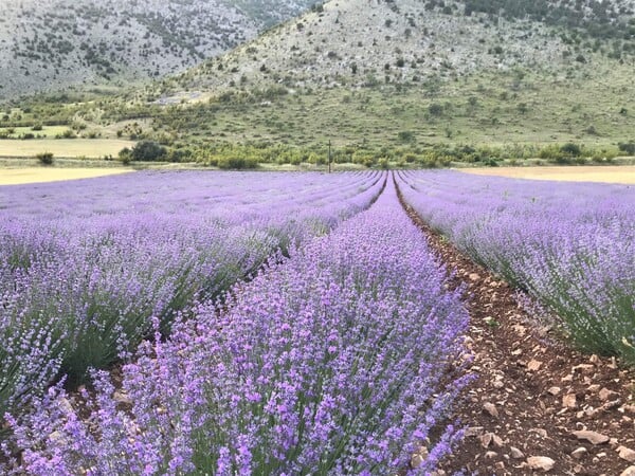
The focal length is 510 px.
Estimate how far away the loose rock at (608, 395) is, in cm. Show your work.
Edge pixels: (598, 395), (616, 395)
Physical span ≈ 10.7 cm
Span in the image = 616 - 598 = 18 px
Depth = focal length * physical span / span in the image = 510 * 10.7 / 18 = 303.2 cm
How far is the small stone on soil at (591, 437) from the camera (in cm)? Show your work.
Edge pixels: (574, 431), (606, 442)
Physical span ≈ 17.3 cm
Span in the image = sqrt((606 - 574)^2 + (442 - 431)^2) = 34 px
Depth = focal length * physical span / span in the image = 510 * 17.3 / 34 = 259.5 cm
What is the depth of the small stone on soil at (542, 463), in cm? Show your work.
Edge pixels: (526, 460), (554, 465)
Physical span ≈ 12.6 cm
Span in the image = sqrt((554 - 526)^2 + (465 - 460)^2) = 28 px
Depth = focal length * physical span / span in the image = 510 * 12.6 / 28 = 229.5 cm
